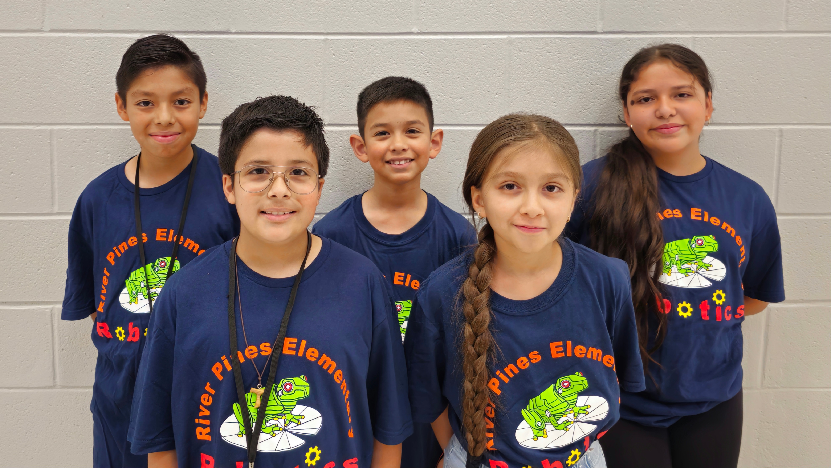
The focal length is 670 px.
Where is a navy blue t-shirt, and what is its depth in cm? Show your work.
Position in the image: (123, 273)
Edge pixels: (90, 407), (198, 148)
Apparent size = √((198 − 90)² + (407 − 148)²) = 281 px
Physical size ≈ 49.4 cm
Distance = focal length × physical size / apparent size = 670 × 49.4 / 281 = 117.8 cm
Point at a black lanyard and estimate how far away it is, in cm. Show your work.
Position in the image: (176, 233)
Edge pixels: (151, 312), (191, 145)
Apparent size = √((191 − 151)² + (312 − 145)²) = 172 px
Physical size ≈ 29.7 cm
Distance = focal length × physical size / apparent size = 670 × 29.7 / 172 = 115.7 cm
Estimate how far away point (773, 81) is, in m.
1.39
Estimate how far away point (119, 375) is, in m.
1.19
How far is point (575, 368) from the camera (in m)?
0.97
